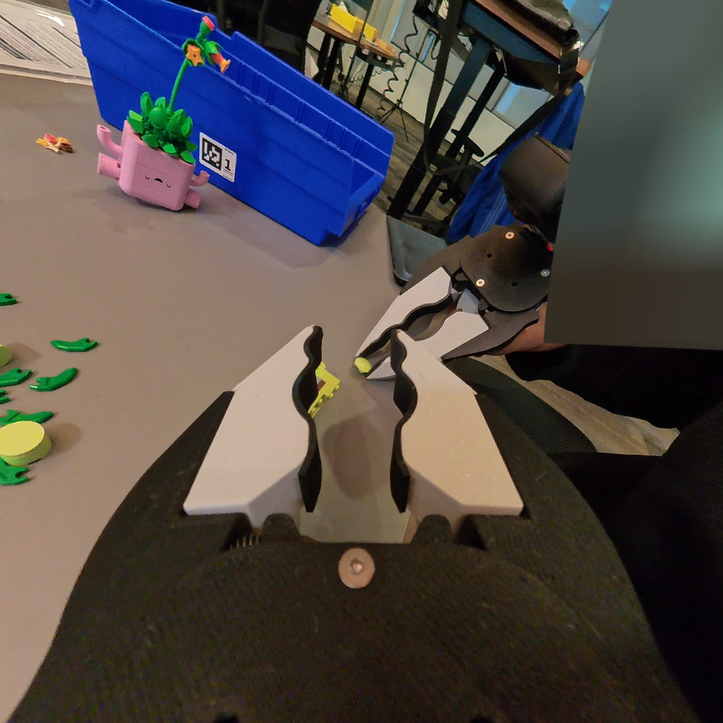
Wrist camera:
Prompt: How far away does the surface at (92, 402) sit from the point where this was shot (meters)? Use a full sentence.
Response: In camera coordinates, the surface at (92, 402) has a depth of 0.16 m.

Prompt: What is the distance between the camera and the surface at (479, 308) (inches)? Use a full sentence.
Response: The distance between the lens and the surface at (479, 308) is 9 in.

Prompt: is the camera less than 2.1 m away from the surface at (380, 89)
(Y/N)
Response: N

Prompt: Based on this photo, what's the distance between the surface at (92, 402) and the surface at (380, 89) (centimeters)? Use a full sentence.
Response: Going straight from the surface at (92, 402) to the surface at (380, 89) covers 641 cm.

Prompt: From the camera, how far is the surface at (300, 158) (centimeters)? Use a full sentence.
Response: The surface at (300, 158) sits 29 cm from the camera.

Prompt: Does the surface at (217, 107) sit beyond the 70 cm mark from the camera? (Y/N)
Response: N

